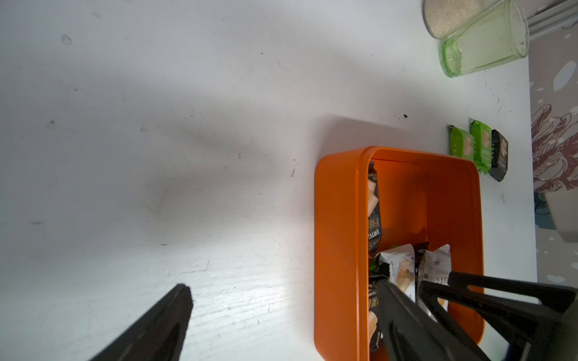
Q: Would pixel (353, 274) be more than 40 centimetres from the camera in this shot?
(a) Yes
(b) No
A: b
Q: the depth at pixel (239, 109)?
(a) 4.6 centimetres
(b) 31.2 centimetres
(c) 8.7 centimetres
(d) 16.5 centimetres
A: d
Q: I'd like the distance from the camera to pixel (312, 14).
(a) 20.4 centimetres
(b) 6.9 centimetres
(c) 11.8 centimetres
A: a
Q: What distance separates pixel (407, 325) from pixel (167, 92)?
(a) 18.0 centimetres
(b) 10.3 centimetres
A: a
Q: Next, the distance between pixel (353, 274) and pixel (276, 49).
(a) 40.8 centimetres
(b) 18.8 centimetres
A: b
